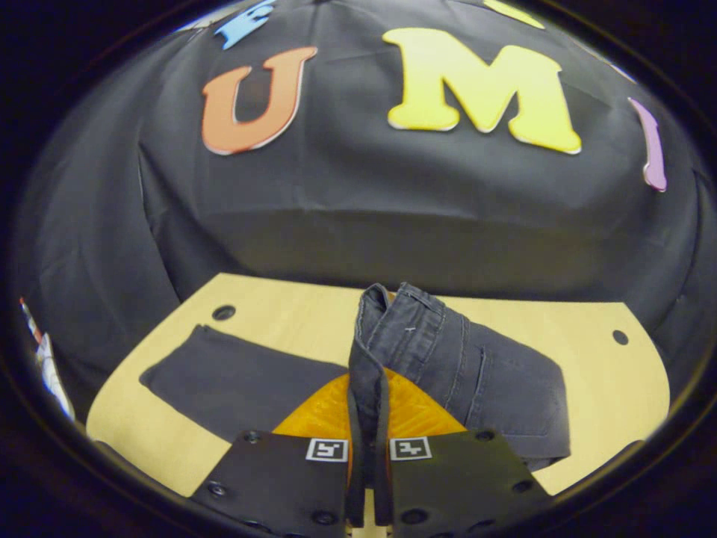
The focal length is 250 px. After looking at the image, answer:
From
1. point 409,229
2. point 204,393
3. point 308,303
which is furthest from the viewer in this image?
point 308,303

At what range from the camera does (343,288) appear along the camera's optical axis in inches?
20.00

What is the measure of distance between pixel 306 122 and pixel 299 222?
21.8 centimetres

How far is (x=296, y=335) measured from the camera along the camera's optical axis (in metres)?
0.378

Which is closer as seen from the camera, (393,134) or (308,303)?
(393,134)

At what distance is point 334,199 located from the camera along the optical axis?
40.5 cm

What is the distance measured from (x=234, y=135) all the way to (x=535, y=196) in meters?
0.593

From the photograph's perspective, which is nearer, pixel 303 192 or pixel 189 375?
pixel 189 375

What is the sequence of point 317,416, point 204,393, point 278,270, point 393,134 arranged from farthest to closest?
point 278,270, point 393,134, point 204,393, point 317,416

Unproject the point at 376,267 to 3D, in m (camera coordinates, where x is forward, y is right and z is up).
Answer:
(0.466, 0.036, 0.003)

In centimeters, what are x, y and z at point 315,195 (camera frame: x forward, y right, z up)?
(40.9, -7.8, 15.1)

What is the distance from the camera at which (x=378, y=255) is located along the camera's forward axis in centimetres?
45.0

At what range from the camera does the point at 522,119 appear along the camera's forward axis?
0.238 metres

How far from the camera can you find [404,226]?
400 mm

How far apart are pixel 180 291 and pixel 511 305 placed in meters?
0.905

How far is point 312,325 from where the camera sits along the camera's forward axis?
403 mm

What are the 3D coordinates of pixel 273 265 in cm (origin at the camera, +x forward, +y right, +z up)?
(53.5, -19.9, 1.0)

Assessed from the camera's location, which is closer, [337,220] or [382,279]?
[337,220]

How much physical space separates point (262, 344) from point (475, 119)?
0.539 meters

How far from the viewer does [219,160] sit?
1.394 feet

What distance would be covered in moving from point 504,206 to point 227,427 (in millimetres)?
547

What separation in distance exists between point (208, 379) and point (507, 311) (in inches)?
21.62

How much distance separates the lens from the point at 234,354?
1.065 ft
